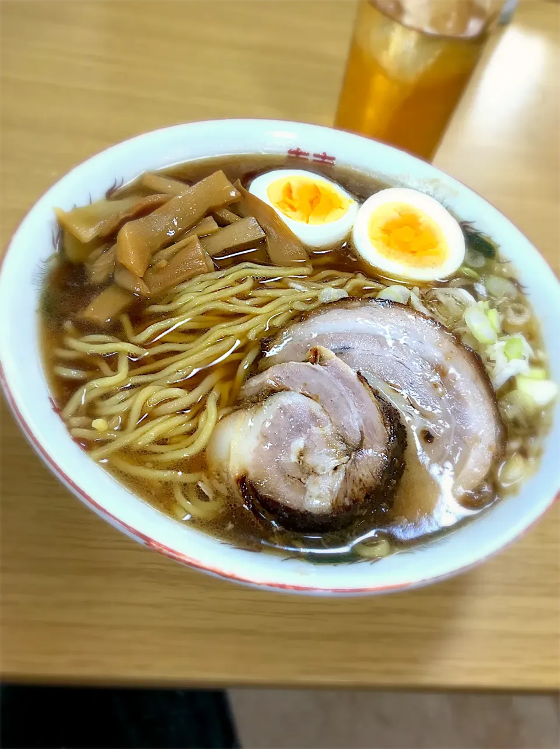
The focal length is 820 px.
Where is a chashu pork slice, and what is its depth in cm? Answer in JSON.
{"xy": [412, 383], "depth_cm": 28.6}
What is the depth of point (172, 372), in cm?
29.1
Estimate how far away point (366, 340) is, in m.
0.290
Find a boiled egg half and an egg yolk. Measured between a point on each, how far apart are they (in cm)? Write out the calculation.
Boiled egg half: pixel (409, 235), depth ≈ 33.4 cm
Egg yolk: pixel (307, 200), depth ≈ 33.5 cm
Gap across the image ≈ 4.4 cm
Depth gap = 33.5 − 33.4 = 0.1 cm
Straight-line distance = √(gap across the image² + depth gap²) = √(4.4² + 0.1²) = 4.4 cm
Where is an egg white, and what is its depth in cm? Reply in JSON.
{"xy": [422, 206], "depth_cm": 33.4}
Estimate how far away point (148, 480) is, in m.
0.266
